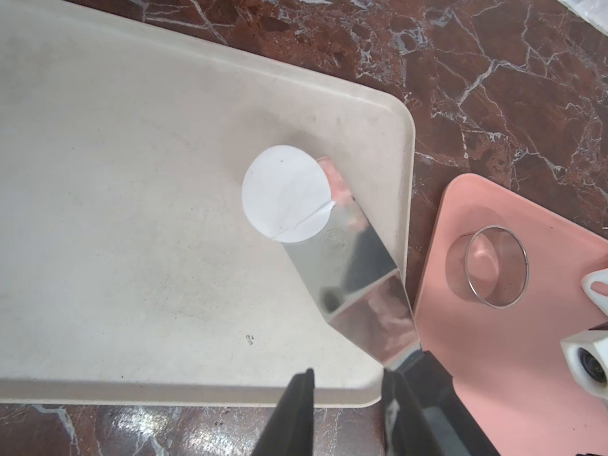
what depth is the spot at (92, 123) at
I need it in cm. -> Looks like 26.0 centimetres.
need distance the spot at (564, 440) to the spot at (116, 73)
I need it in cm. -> It's about 52.7 centimetres.
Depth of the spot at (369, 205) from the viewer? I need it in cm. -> It's about 28.1 centimetres away.
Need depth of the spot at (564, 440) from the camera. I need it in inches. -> I'd say 11.1 inches.
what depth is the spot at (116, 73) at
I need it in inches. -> 10.5 inches or so.
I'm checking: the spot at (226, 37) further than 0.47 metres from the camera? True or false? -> False
